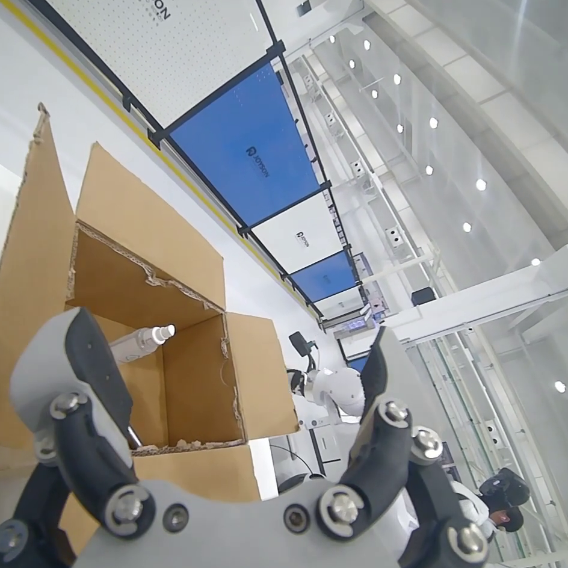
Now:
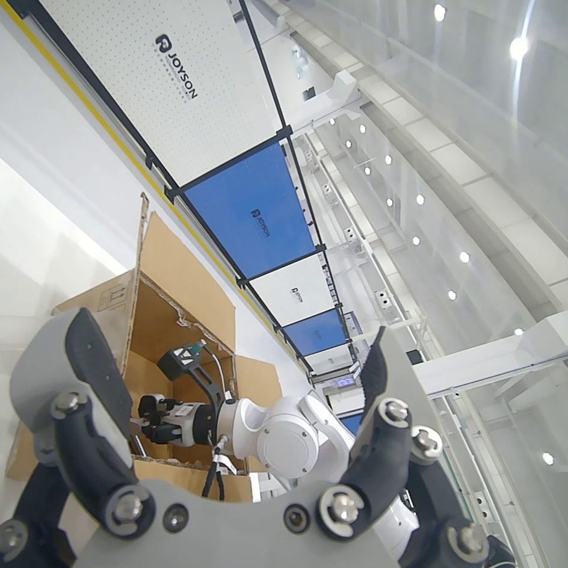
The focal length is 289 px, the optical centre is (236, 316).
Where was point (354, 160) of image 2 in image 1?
[359, 83]
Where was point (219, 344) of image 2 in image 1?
[205, 302]
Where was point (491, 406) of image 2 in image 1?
[504, 338]
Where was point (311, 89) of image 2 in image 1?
[306, 3]
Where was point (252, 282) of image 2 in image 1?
[254, 229]
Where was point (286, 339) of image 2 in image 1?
[294, 287]
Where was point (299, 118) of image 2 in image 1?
[295, 37]
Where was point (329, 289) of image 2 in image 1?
[336, 231]
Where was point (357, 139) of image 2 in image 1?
[361, 57]
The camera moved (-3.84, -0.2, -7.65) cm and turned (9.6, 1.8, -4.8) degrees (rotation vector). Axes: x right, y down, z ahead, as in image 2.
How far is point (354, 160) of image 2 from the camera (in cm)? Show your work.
Match in image 1: (359, 83)
Lens distortion: too large to triangulate
Depth ≈ 715.8 cm
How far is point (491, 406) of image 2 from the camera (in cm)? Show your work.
Match in image 1: (504, 338)
Lens distortion: too large to triangulate
Depth ≈ 628.7 cm
